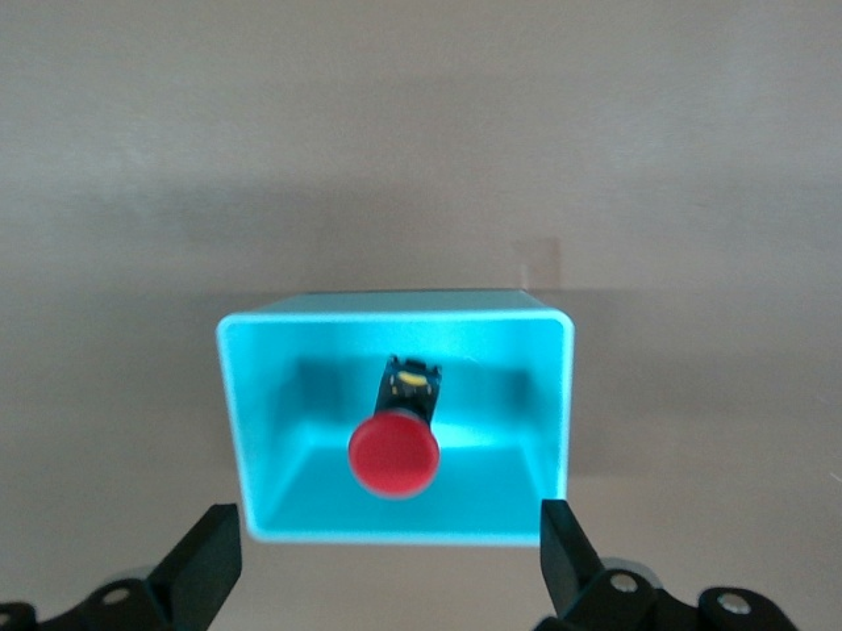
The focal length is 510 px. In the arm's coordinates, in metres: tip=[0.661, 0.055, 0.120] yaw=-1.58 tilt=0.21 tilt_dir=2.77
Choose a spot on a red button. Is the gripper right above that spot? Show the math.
Red button: pixel (394, 456)
Spot straight below the gripper: (407, 442)
Gap right in the image ≈ -0.006 m
Gap up in the image ≈ -0.006 m
Image right, in the arm's axes = (cos(yaw), sin(yaw)) = (cos(-1.58), sin(-1.58)) = (-0.009, -1.000)
Image up, in the arm's axes = (-sin(yaw), cos(yaw)) = (1.000, -0.009)
Move = gap right * image right + gap up * image up = -0.006 * (-0.009, -1.000) + (-0.006) * (1.000, -0.009) = (-0.006, 0.006) m
Goal = tip + move = (0.661, 0.055) + (-0.006, 0.006) = (0.655, 0.061) m
Length of the move = sqrt((-0.006)^2 + 0.006^2) = 0.008 m
Lined up (within 0.02 m)? 0.008 < 0.02, so yes
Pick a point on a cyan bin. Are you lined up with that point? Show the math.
Cyan bin: pixel (394, 317)
Spot straight below the gripper: (407, 442)
Gap right in the image ≈ -0.004 m
Gap up in the image ≈ 0.050 m
Image right, in the arm's axes = (cos(yaw), sin(yaw)) = (cos(-1.58), sin(-1.58)) = (-0.009, -1.000)
Image up, in the arm's axes = (-sin(yaw), cos(yaw)) = (1.000, -0.009)
Move = gap right * image right + gap up * image up = -0.004 * (-0.009, -1.000) + 0.050 * (1.000, -0.009) = (0.050, 0.004) m
Goal = tip + move = (0.661, 0.055) + (0.050, 0.004) = (0.711, 0.059) m
Length of the move = sqrt(0.050^2 + 0.004^2) = 0.050 m
Lined up (within 0.02 m)? 0.050 >= 0.02, so no
